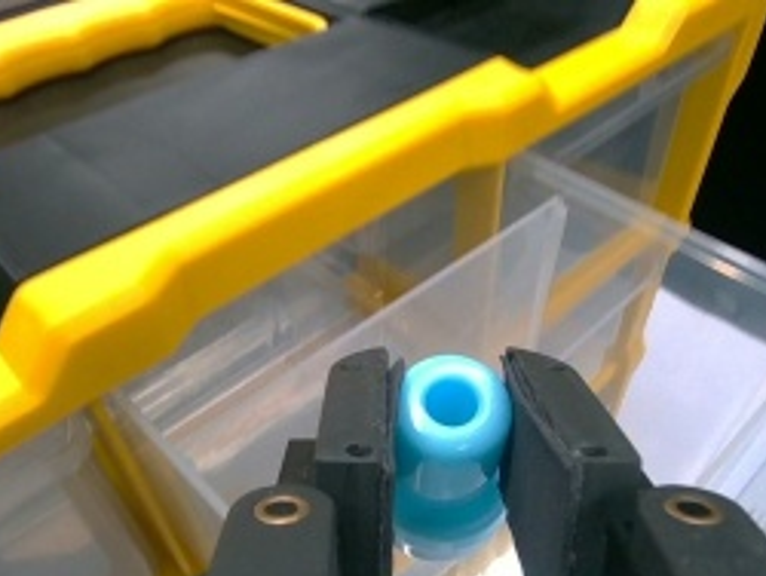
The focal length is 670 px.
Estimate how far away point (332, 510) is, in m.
0.07
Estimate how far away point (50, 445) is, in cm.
12.3
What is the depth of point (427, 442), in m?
0.09
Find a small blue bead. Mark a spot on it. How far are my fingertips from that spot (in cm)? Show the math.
Where the fingertips would meet: pixel (434, 412), depth ≈ 11.4 cm
Small blue bead: pixel (448, 445), depth ≈ 9.4 cm
Ahead = object depth - fingertip depth = 9.4 - 11.4 = -2.0 cm
Right of the fingertips ≈ 0.0 cm
Down from the fingertips ≈ 0.3 cm
Distance = sqrt(ahead^2 + right^2 + down^2) = sqrt((-2.0)^2 + 0.0^2 + 0.3^2) = 2.0 cm
